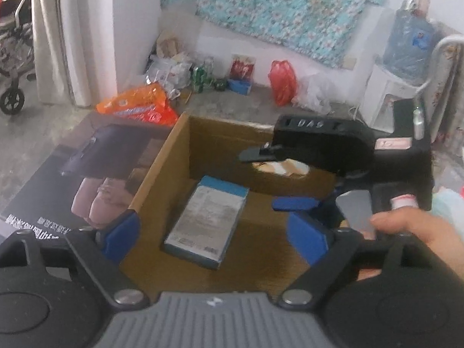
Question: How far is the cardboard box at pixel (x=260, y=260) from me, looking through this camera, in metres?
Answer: Estimated at 0.344 m.

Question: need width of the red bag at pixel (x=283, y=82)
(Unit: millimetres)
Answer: Probably around 159 mm.

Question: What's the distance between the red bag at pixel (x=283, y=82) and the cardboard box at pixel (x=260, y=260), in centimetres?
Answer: My estimate is 144.3 cm.

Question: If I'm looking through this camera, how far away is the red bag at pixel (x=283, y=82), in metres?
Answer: 1.644 m or so.

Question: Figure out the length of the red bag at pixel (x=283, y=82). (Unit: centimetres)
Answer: 25.7 cm, roughly.

